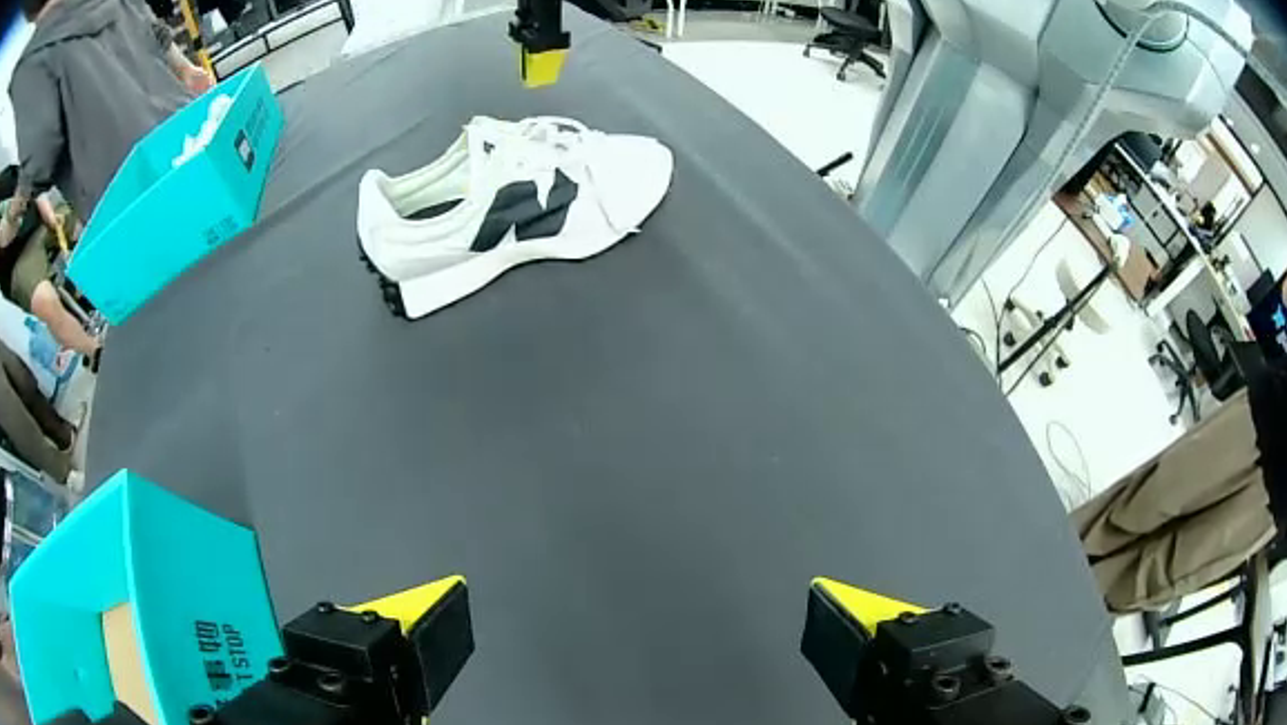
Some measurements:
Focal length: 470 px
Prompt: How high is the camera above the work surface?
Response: 301 millimetres

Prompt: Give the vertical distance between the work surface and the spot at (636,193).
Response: 35 millimetres

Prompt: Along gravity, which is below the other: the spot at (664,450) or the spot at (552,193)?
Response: the spot at (664,450)

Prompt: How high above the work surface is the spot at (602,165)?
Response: 62 millimetres

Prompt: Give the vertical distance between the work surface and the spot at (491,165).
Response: 103 millimetres

